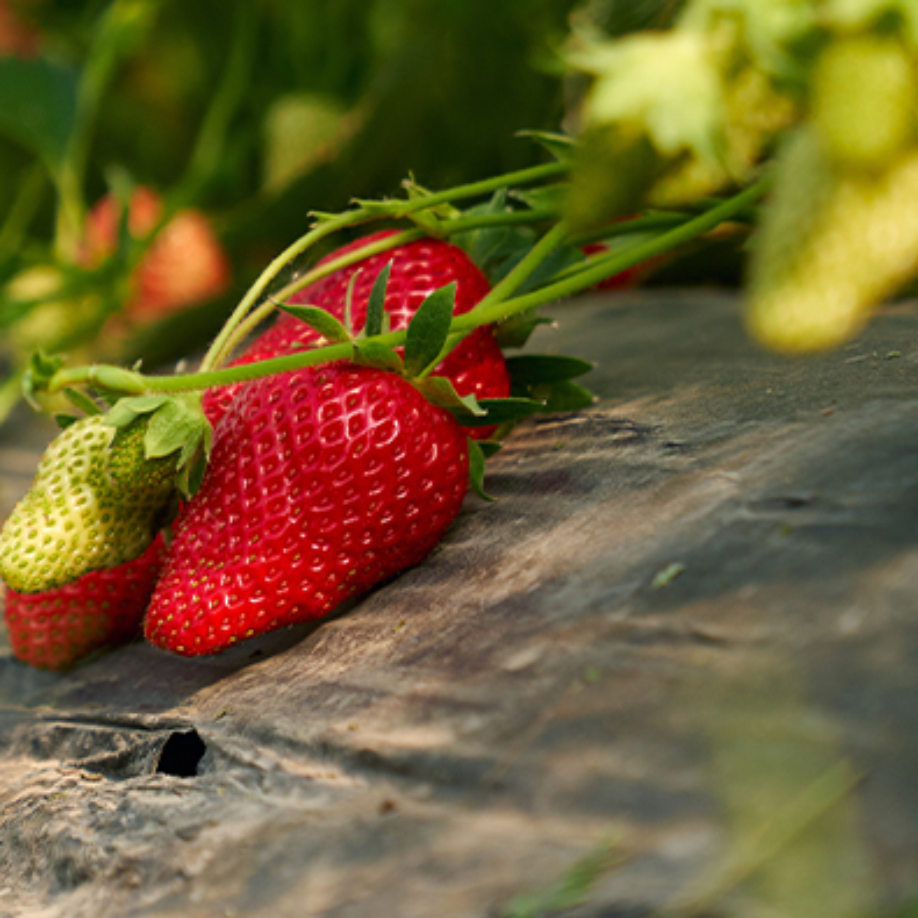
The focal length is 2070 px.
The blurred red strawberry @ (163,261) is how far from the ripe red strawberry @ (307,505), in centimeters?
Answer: 13.7 cm
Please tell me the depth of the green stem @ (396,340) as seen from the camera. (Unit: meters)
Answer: 0.249 m
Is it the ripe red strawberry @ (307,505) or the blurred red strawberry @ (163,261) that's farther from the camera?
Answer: The blurred red strawberry
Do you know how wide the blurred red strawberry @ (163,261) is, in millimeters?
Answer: 22 mm
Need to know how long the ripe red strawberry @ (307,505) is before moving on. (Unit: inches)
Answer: 1.8 in
